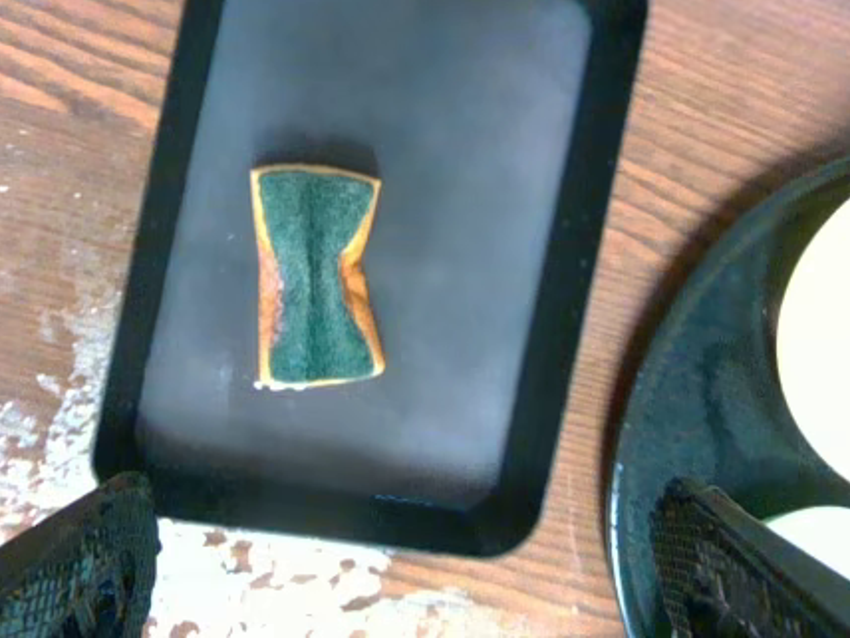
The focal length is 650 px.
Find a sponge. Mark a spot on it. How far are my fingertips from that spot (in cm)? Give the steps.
Where the fingertips would meet: at (401, 510), depth ~ 9.5 cm
Sponge: at (314, 201), depth ~ 26.6 cm
Ahead = object depth - fingertip depth = 26.6 - 9.5 = 17.1 cm
Right of the fingertips ~ -3.7 cm
Down from the fingertips ~ -6.6 cm
Total distance = sqrt(ahead**2 + right**2 + down**2) = sqrt(17.1**2 + (-3.7)**2 + (-6.6)**2) = 18.7 cm
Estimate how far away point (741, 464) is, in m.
0.34
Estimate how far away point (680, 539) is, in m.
0.09
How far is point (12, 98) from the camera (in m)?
0.27
